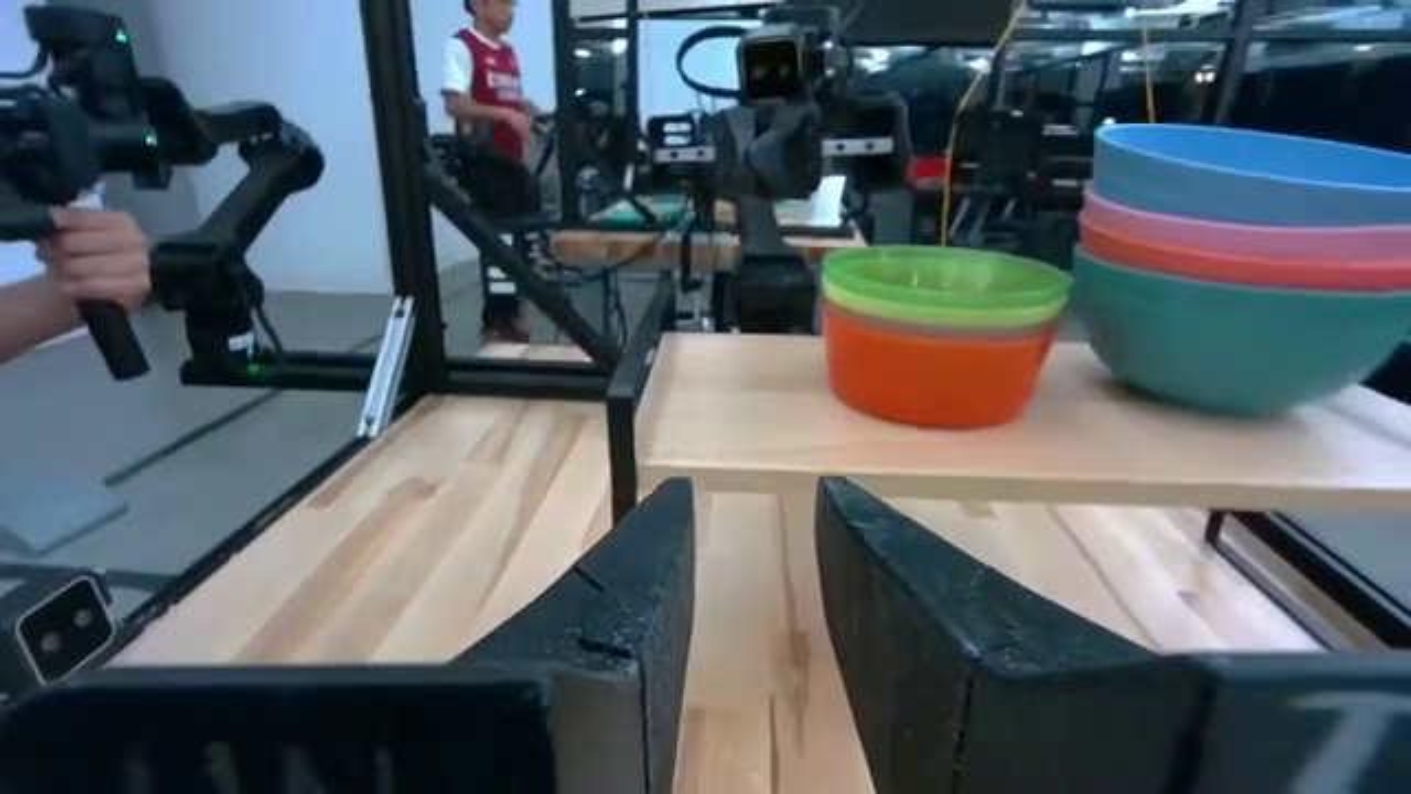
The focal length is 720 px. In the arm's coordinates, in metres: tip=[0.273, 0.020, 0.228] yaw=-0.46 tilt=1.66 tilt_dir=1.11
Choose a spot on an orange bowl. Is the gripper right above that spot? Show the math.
Orange bowl: at (929, 382)
Where the gripper would land: below the picture
Offset right in the picture ≈ 0.097 m
Offset up in the picture ≈ 0.220 m
Picture right, in the arm's axes = (cos(yaw), sin(yaw)) = (cos(-0.46), sin(-0.46)) = (0.896, -0.444)
Picture up, in the arm's axes = (-sin(yaw), cos(yaw)) = (0.444, 0.896)
Move = offset right × picture right + offset up × picture up = 0.097 × (0.896, -0.444) + 0.220 × (0.444, 0.896) = (0.185, 0.154) m
New position = tip + move = (0.273, 0.020) + (0.185, 0.154) = (0.458, 0.174) m
Distance to move = √(0.185² + 0.154²) = 0.241 m
Lined up (within 0.02 m)? 0.241 ≥ 0.02, so no
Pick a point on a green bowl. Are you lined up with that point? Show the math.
Green bowl: at (929, 316)
Where the gripper would land: below the picture
Offset right in the picture ≈ 0.093 m
Offset up in the picture ≈ 0.220 m
Picture right, in the arm's axes = (cos(yaw), sin(yaw)) = (cos(-0.46), sin(-0.46)) = (0.896, -0.444)
Picture up, in the arm's axes = (-sin(yaw), cos(yaw)) = (0.444, 0.896)
Move = offset right × picture right + offset up × picture up = 0.093 × (0.896, -0.444) + 0.220 × (0.444, 0.896) = (0.181, 0.156) m
New position = tip + move = (0.273, 0.020) + (0.181, 0.156) = (0.454, 0.176) m
Distance to move = √(0.181² + 0.156²) = 0.239 m
Lined up (within 0.02 m)? 0.239 ≥ 0.02, so no
